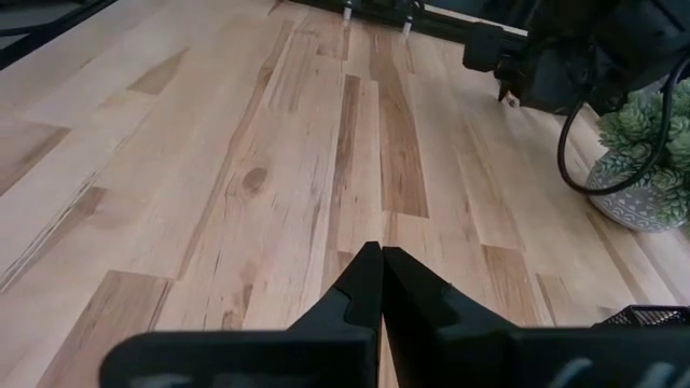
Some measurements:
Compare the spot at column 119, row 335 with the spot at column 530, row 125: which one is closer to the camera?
The spot at column 119, row 335

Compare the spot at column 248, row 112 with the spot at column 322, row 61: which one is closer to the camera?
The spot at column 248, row 112

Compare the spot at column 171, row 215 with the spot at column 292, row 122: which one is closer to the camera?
The spot at column 171, row 215

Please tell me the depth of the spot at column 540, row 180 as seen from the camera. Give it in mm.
383 mm

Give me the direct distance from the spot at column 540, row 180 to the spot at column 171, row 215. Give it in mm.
363 mm

